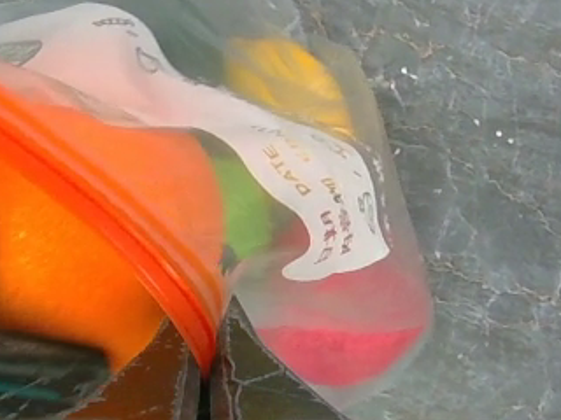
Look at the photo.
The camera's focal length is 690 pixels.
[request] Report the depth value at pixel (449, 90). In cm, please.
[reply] It's 37.3 centimetres away.
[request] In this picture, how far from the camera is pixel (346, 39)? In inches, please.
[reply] That's 14.4 inches.
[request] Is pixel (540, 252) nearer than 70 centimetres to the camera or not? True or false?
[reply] true
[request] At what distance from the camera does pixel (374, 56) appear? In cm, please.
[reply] Its depth is about 36.8 centimetres.
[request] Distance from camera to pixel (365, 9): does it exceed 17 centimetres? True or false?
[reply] true
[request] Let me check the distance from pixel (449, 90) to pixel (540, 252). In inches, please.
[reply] Close to 3.9 inches.
